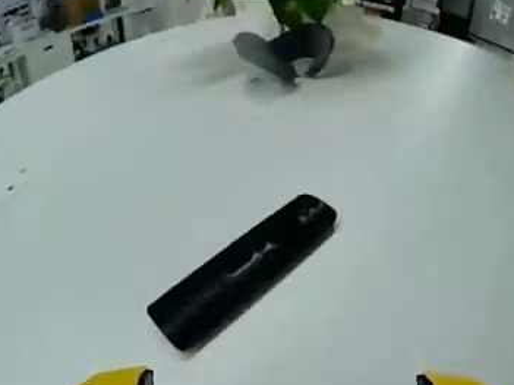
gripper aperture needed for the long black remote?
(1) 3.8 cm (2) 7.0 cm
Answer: 1
